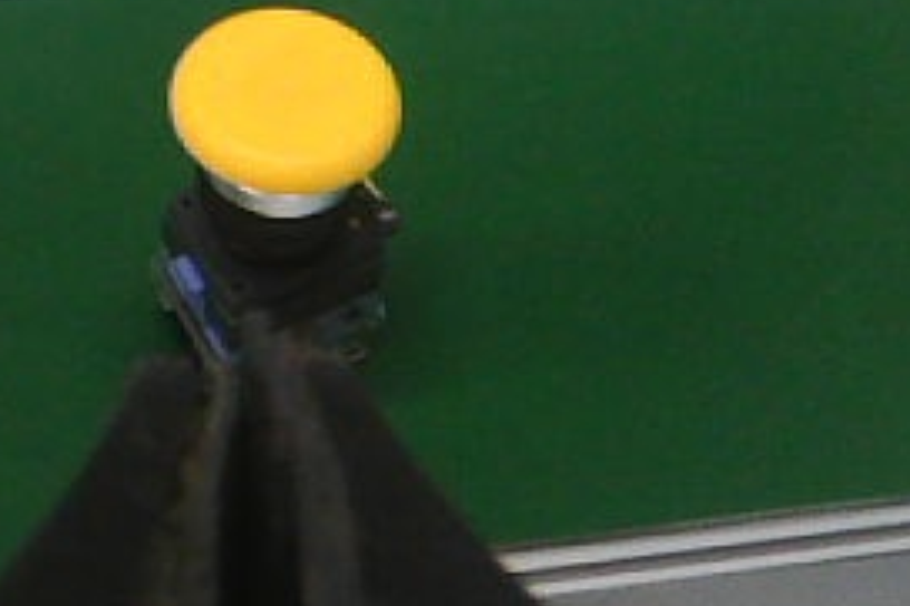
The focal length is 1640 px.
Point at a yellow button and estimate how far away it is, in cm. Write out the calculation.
Location: (286, 102)
Endpoints: (172, 100), (399, 100)
Apparent span = 399 - 172 = 227 px
Actual span ≈ 3.8 cm
Depth = focal length × actual span / apparent span = 1640 × 3.8 / 227 = 27.5 cm
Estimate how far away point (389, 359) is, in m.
0.322
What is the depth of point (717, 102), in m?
0.367
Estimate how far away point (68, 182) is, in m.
0.348
